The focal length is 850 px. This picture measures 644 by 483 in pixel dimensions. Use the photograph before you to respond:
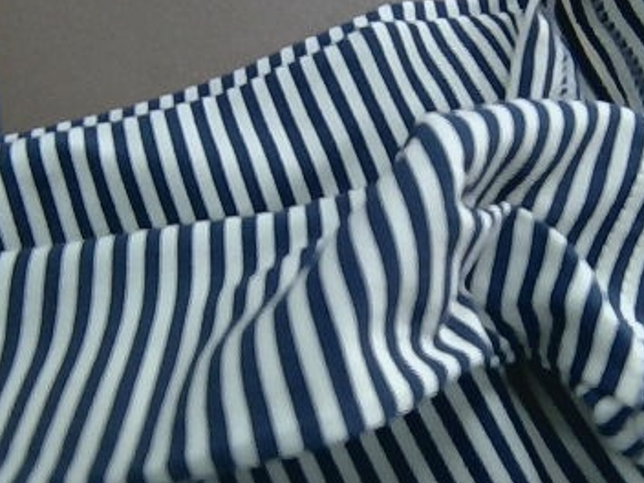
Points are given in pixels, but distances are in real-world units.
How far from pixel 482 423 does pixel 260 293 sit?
0.05 metres

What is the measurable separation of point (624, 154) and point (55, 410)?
0.409 feet

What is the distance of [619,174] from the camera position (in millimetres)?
175

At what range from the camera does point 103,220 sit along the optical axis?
185 millimetres

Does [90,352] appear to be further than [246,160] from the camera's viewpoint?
No

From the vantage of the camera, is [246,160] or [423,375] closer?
[423,375]

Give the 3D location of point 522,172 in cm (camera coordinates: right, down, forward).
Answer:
(4.1, -1.4, 17.2)

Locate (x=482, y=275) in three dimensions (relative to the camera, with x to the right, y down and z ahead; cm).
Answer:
(3.2, 0.7, 17.1)

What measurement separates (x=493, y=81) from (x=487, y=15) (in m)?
0.02

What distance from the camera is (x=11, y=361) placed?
169 mm

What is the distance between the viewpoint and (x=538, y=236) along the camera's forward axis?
168mm

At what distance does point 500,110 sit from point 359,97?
0.04 metres

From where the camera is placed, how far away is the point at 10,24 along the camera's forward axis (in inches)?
8.48

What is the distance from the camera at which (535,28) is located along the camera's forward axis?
0.641 ft

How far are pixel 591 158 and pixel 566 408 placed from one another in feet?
0.17

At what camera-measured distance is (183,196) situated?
0.19 meters

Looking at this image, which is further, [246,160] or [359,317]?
[246,160]

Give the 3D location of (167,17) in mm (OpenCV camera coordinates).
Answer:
(-39, -57, 218)

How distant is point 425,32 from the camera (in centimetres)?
20.3

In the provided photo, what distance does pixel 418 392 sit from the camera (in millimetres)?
152
